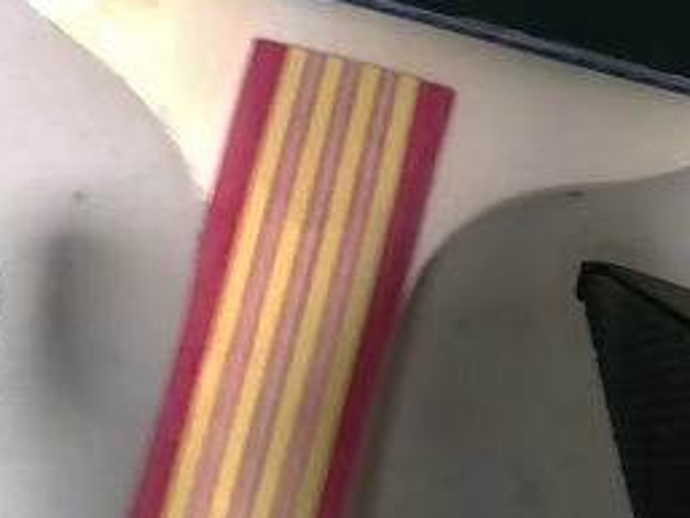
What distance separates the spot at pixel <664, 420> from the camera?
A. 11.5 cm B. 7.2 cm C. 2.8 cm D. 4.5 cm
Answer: A. 11.5 cm
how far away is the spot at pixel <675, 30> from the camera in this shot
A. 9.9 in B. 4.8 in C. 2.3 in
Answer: B. 4.8 in
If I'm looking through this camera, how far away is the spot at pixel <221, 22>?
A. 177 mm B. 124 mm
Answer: B. 124 mm
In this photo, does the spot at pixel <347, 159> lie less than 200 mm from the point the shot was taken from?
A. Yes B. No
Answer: A. Yes
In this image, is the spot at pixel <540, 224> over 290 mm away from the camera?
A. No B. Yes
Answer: A. No
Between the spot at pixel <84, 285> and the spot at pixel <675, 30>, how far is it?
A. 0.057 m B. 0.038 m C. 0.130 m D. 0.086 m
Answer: D. 0.086 m
